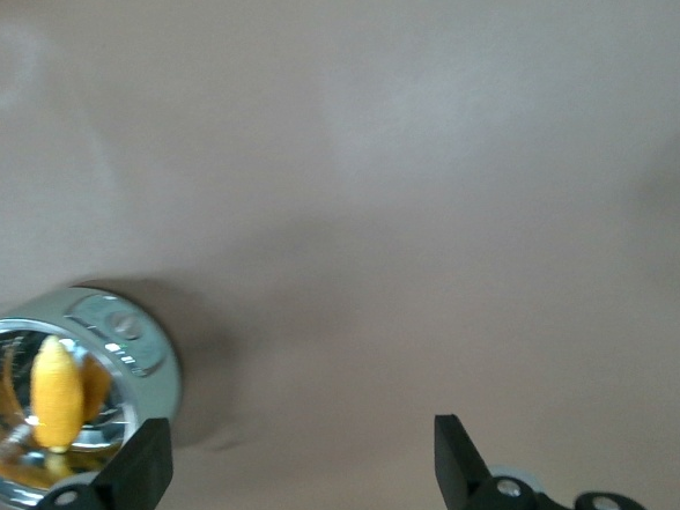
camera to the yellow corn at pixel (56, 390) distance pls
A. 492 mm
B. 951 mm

A

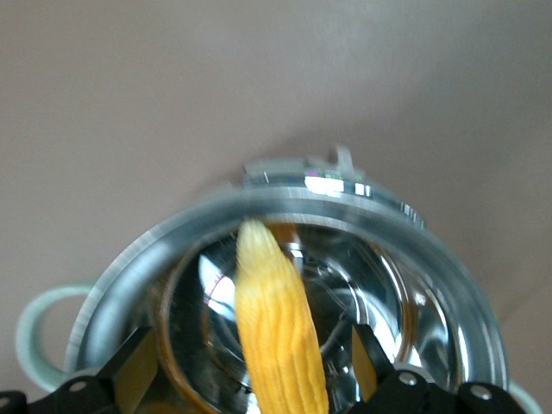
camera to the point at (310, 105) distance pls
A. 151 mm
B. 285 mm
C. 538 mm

B

